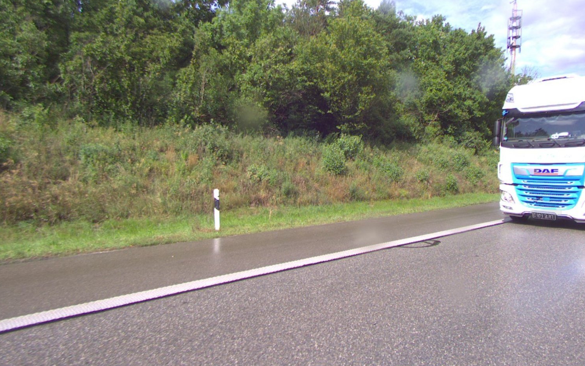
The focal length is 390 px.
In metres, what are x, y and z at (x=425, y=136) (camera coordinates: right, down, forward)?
(9.27, -3.09, 27.03)

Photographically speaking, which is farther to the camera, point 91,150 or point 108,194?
point 91,150

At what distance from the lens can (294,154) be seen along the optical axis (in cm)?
1701

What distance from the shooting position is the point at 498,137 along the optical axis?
11173mm

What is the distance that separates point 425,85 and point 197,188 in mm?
23477

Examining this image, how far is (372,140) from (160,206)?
620 inches

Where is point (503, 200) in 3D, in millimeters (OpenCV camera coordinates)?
(5921, 474, 10981)

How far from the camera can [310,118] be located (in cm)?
2153

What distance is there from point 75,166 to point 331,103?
15.0 meters

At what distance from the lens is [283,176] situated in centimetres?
1465

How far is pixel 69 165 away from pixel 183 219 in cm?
358

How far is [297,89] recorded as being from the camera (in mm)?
19329

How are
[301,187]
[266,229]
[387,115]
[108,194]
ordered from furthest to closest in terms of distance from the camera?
[387,115]
[301,187]
[108,194]
[266,229]

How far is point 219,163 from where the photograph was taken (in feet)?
46.9

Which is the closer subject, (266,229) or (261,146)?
(266,229)

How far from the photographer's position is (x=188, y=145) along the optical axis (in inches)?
581

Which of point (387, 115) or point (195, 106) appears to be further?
point (387, 115)

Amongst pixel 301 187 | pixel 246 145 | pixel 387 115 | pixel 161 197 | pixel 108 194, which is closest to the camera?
pixel 108 194

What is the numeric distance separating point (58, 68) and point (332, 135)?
14.7 m

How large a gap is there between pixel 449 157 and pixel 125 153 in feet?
62.8

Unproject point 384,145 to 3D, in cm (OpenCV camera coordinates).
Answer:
(540, -214, 2266)

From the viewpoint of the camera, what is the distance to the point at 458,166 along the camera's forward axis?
82.0 feet

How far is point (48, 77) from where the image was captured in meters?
16.9
